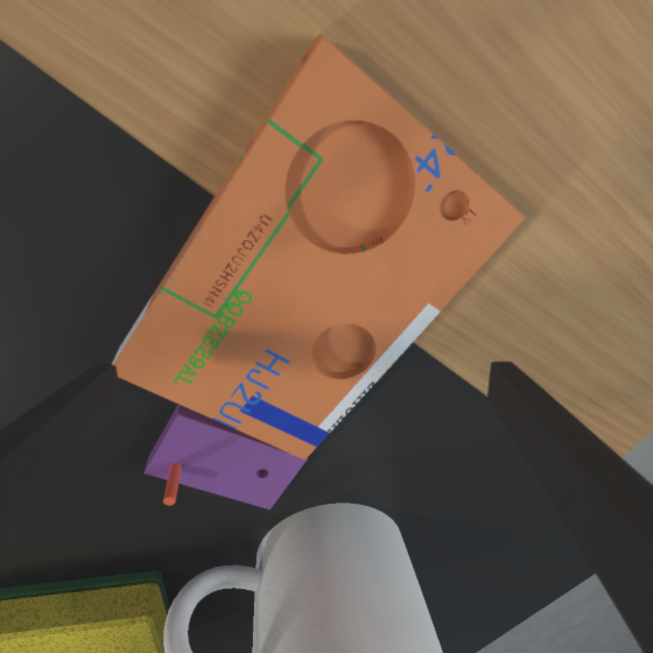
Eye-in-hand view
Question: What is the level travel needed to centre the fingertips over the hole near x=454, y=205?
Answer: Around 66 millimetres.

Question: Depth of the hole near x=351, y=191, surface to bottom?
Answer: Around 6 millimetres.

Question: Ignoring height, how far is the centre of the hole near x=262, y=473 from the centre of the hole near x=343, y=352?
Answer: Around 76 millimetres.

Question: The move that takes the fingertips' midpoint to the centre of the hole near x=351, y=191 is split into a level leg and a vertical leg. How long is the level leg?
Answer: Around 47 millimetres.

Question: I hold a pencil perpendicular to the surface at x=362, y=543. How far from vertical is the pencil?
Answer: Around 88 degrees.

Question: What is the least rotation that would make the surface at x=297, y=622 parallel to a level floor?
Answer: Around 88 degrees.

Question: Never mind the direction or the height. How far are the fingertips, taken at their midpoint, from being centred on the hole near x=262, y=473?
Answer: Around 86 millimetres.

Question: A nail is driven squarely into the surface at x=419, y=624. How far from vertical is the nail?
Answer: Around 88 degrees.

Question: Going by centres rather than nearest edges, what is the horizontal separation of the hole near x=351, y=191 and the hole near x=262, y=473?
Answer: Around 132 millimetres.

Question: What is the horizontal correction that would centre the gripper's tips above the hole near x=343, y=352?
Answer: Around 25 millimetres.

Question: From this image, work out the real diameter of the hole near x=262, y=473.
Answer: Around 6 millimetres.

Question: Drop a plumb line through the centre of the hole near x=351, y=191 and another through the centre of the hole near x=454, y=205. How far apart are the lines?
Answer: Around 35 millimetres.

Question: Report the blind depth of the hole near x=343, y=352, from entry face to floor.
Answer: Around 5 millimetres.

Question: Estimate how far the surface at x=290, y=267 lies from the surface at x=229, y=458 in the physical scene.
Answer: Around 97 millimetres.

